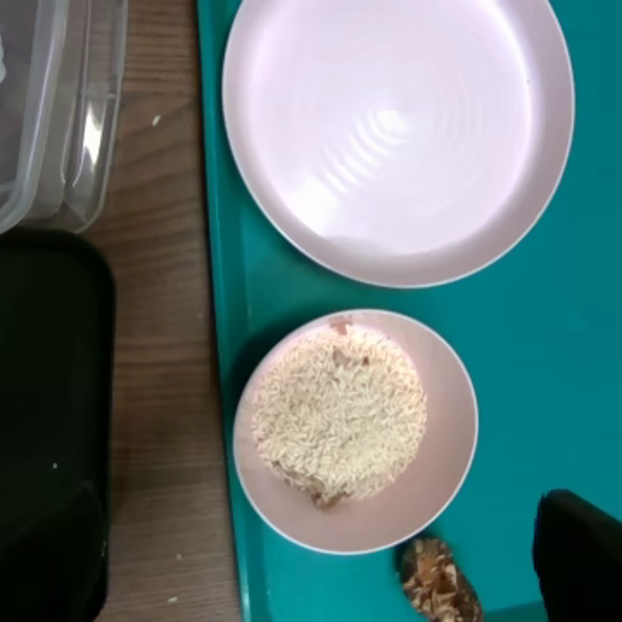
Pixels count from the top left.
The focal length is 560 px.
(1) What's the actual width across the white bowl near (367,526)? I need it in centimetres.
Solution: 12.0
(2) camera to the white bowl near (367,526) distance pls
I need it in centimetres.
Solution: 28.8
